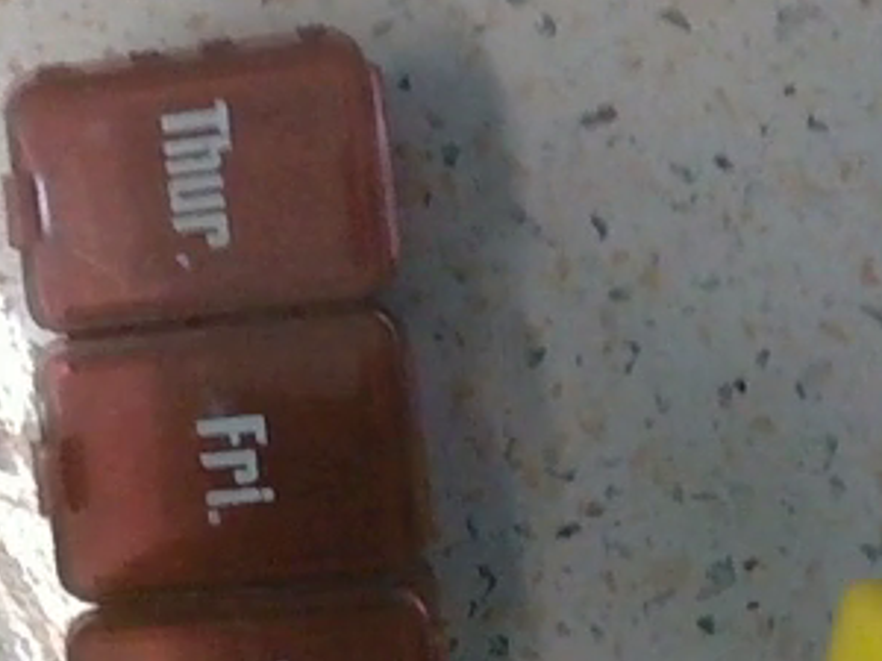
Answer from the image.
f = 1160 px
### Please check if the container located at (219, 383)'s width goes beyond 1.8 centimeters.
yes

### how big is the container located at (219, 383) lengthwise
My estimate is 4.2 centimeters.

